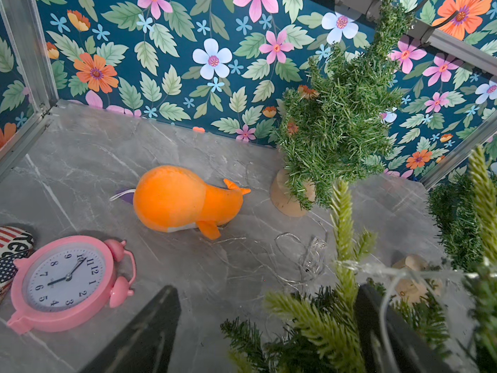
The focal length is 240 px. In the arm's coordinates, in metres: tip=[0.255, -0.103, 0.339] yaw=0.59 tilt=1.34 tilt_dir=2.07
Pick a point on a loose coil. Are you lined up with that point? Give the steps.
Loose coil: pixel (308, 257)
Where the gripper would land, going straight down: below the picture
Error right in the picture: about 0.204 m
Error up in the picture: about 0.218 m
Picture right, in the arm's axes = (cos(yaw), sin(yaw)) = (cos(0.59), sin(0.59)) = (0.831, 0.556)
Picture up, in the arm's axes = (-sin(yaw), cos(yaw)) = (-0.556, 0.831)
Move = error right * picture right + error up * picture up = 0.204 * (0.831, 0.556) + 0.218 * (-0.556, 0.831) = (0.048, 0.295) m
Goal = tip + move = (0.255, -0.103) + (0.048, 0.295) = (0.303, 0.192) m
Distance to move = sqrt(0.048^2 + 0.295^2) = 0.299 m
Lined up (within 0.02 m)? 0.299 >= 0.02, so no
